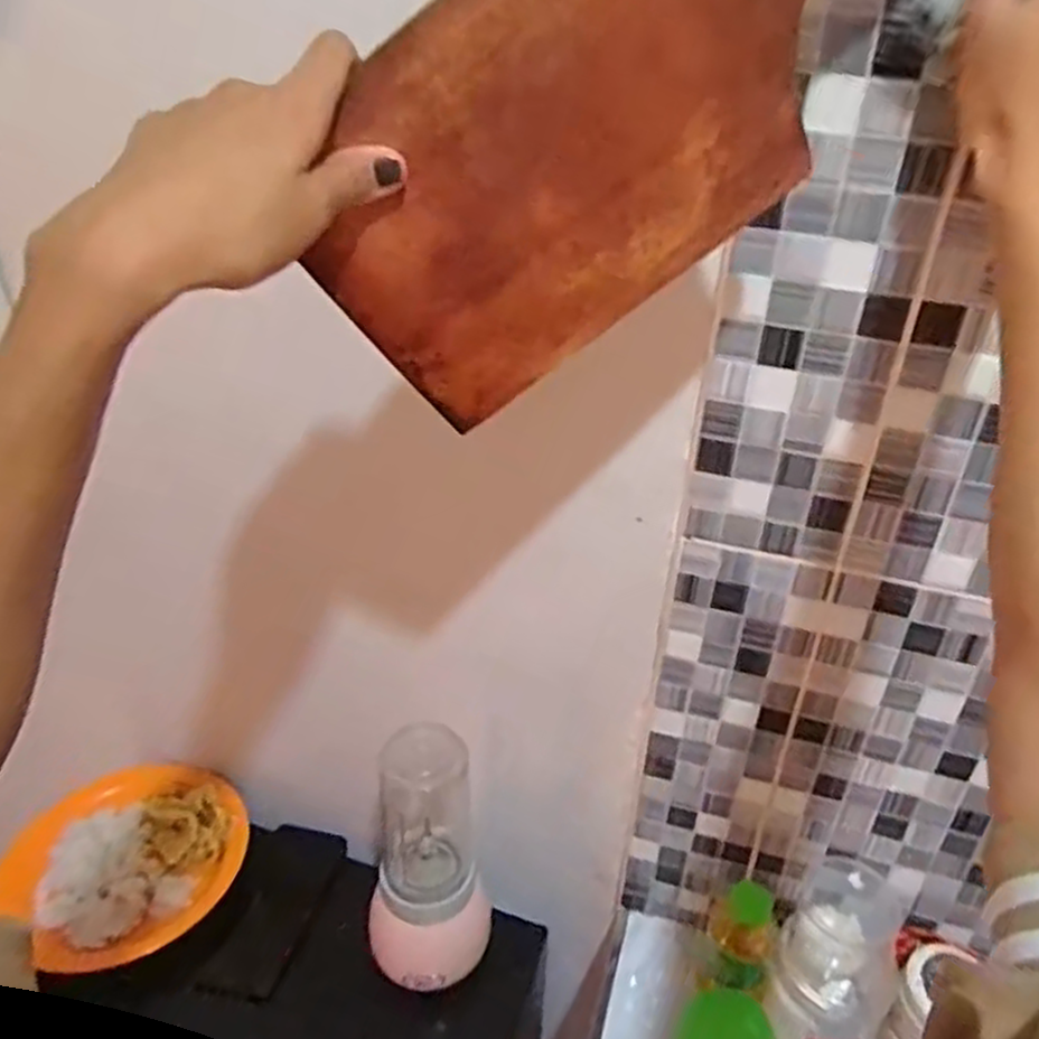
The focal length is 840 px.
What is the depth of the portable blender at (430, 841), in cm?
67.4
